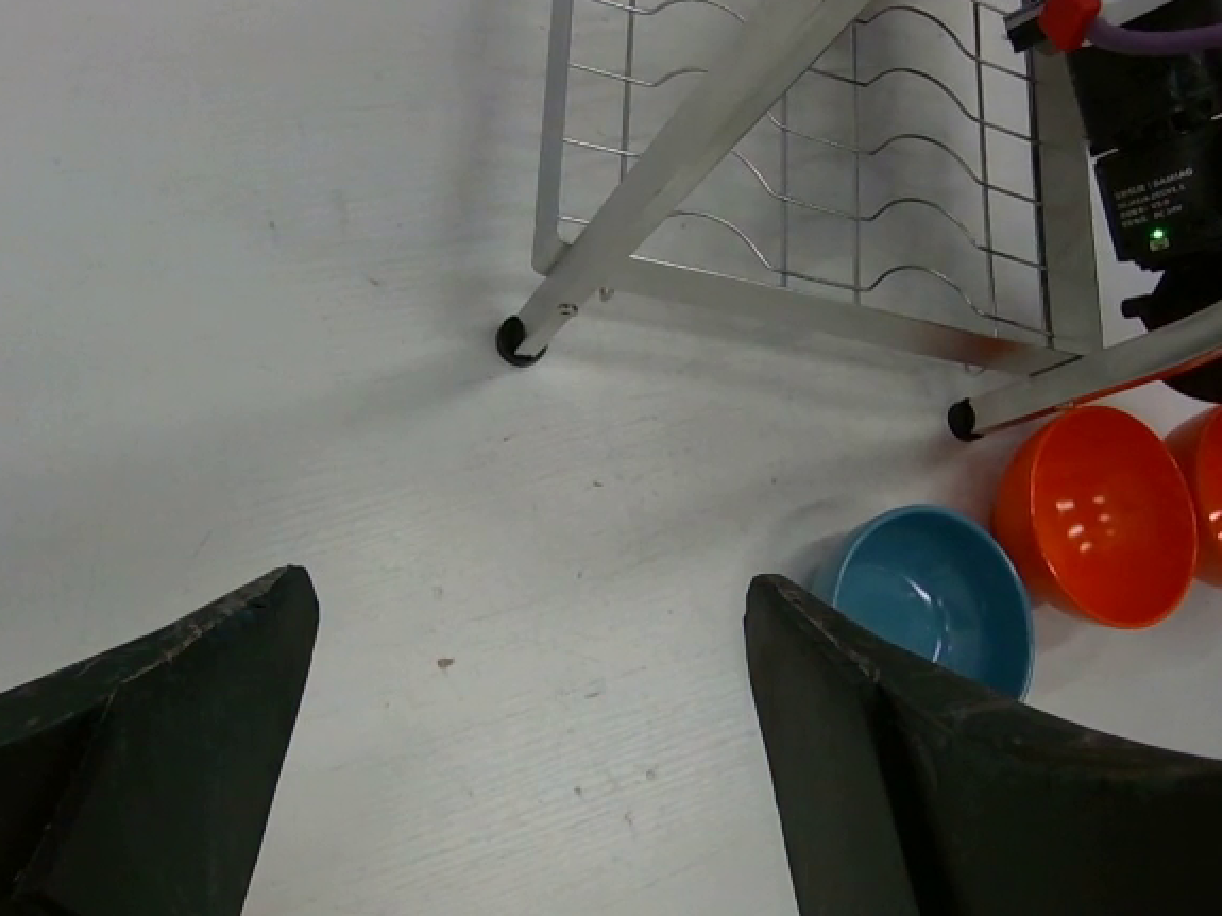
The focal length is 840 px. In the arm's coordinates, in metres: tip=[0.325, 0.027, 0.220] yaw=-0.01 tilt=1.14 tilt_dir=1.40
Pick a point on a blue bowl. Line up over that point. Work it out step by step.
Blue bowl: pixel (923, 577)
Spot straight below the gripper: (380, 647)
Error right in the image: about 0.267 m
Error up in the image: about 0.040 m
Image right, in the arm's axes = (cos(yaw), sin(yaw)) = (cos(-0.01), sin(-0.01)) = (1.000, -0.010)
Image up, in the arm's axes = (-sin(yaw), cos(yaw)) = (0.010, 1.000)
Move = error right * image right + error up * image up = 0.267 * (1.000, -0.010) + 0.040 * (0.010, 1.000) = (0.267, 0.037) m
New position = tip + move = (0.325, 0.027) + (0.267, 0.037) = (0.592, 0.064) m
Distance to move = sqrt(0.267^2 + 0.037^2) = 0.270 m
Lined up before moving (within 0.02 m)? 0.270 >= 0.02, so no
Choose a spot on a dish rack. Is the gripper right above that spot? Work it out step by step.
Dish rack: pixel (787, 151)
Spot straight below the gripper: (380, 647)
Error right in the image: about 0.203 m
Error up in the image: about 0.270 m
Image right, in the arm's axes = (cos(yaw), sin(yaw)) = (cos(-0.01), sin(-0.01)) = (1.000, -0.010)
Image up, in the arm's axes = (-sin(yaw), cos(yaw)) = (0.010, 1.000)
Move = error right * image right + error up * image up = 0.203 * (1.000, -0.010) + 0.270 * (0.010, 1.000) = (0.206, 0.268) m
New position = tip + move = (0.325, 0.027) + (0.206, 0.268) = (0.531, 0.295) m
Distance to move = sqrt(0.206^2 + 0.268^2) = 0.338 m
Lined up (within 0.02 m)? 0.338 >= 0.02, so no
